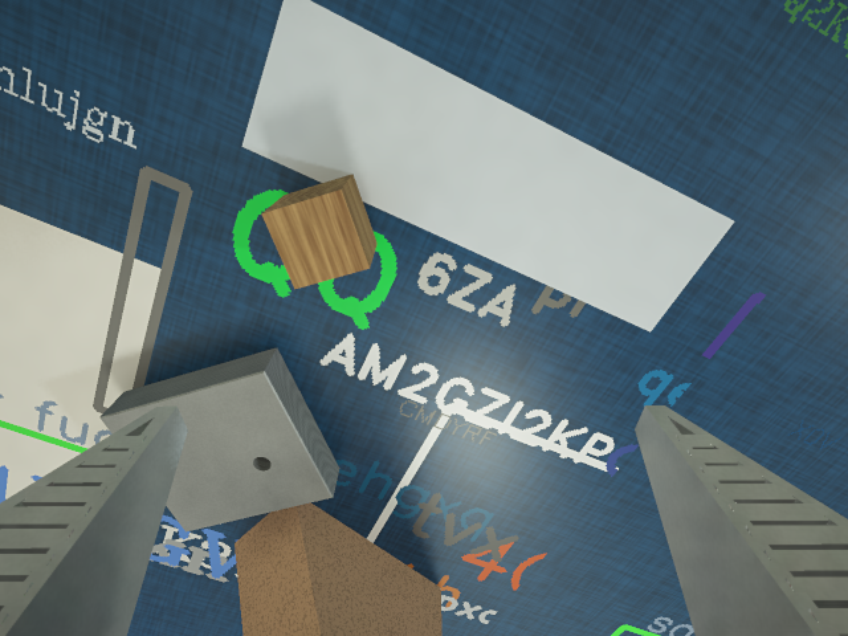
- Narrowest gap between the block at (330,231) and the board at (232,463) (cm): 3.6
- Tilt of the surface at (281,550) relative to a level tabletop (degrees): 61
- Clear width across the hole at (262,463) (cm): 0.7
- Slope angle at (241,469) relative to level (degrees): 0
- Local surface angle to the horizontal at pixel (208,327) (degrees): 0
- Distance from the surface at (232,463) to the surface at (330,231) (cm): 10.2
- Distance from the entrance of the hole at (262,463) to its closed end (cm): 0.5
